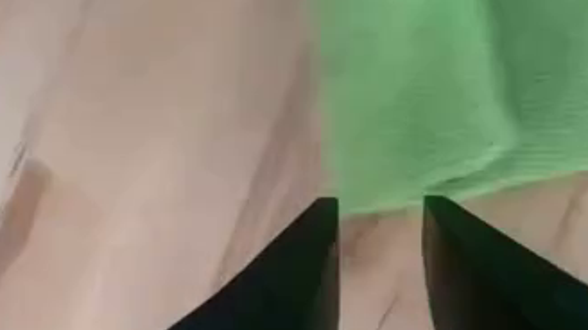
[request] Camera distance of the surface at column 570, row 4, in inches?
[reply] Somewhere near 5.1 in.
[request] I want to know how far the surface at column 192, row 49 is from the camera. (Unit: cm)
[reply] Somewhere near 17.7 cm.
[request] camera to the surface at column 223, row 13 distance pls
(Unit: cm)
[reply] Looks like 17.4 cm.
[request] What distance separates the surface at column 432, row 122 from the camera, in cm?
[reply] Roughly 14.2 cm.
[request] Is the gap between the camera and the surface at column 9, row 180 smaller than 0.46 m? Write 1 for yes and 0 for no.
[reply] 1
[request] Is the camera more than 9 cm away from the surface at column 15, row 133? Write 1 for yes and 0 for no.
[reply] 1
